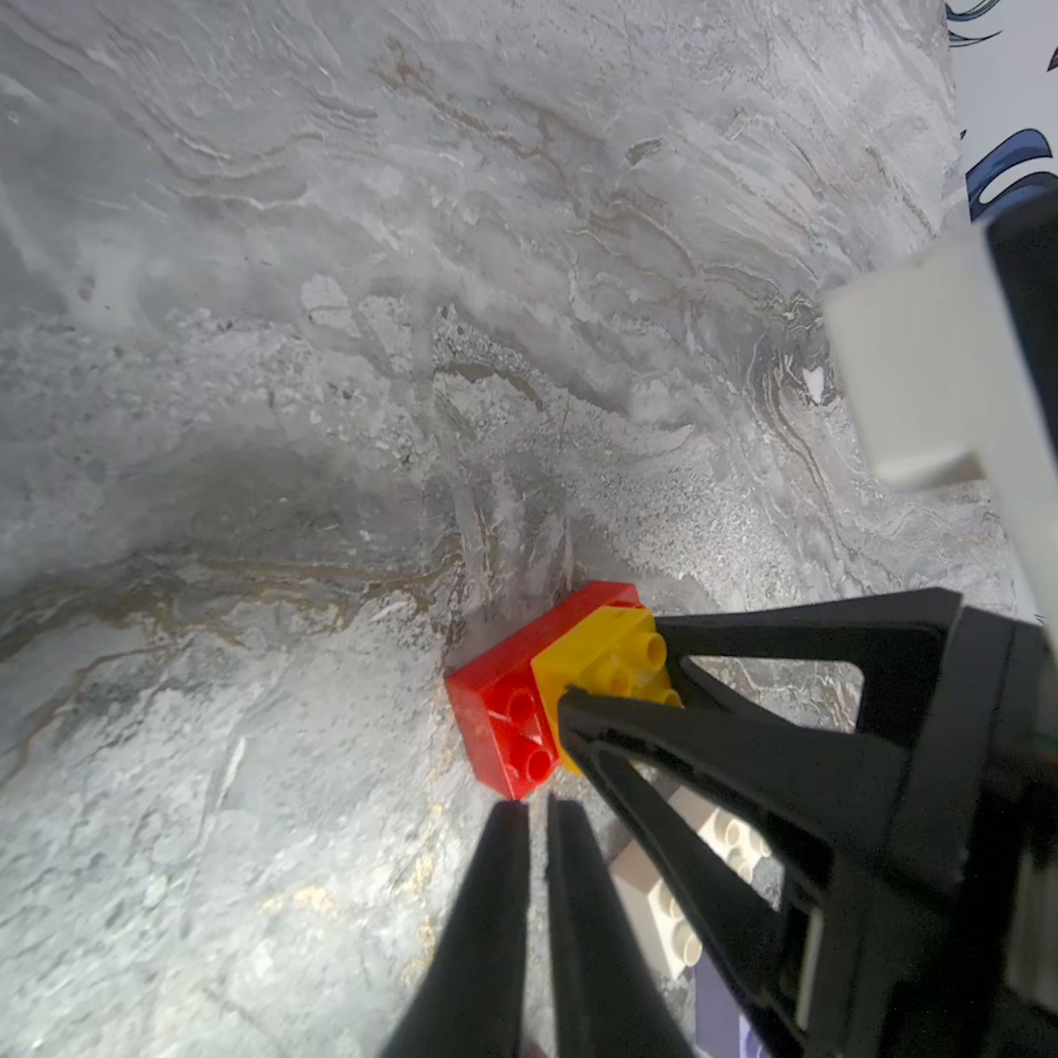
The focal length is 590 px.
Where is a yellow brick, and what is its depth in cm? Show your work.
Pixel: (610, 655)
Opposite edges: (537, 689), (665, 648)
Size in pixels = sqrt((665 - 537)**2 + (689 - 648)**2) = 134 px
True size ~ 3.9 cm
Distance = focal length * true size / size in pixels = 590 * 3.9 / 134 = 17.2 cm
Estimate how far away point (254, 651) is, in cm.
13.6
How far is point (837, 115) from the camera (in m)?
0.34
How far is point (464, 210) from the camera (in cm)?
17.8
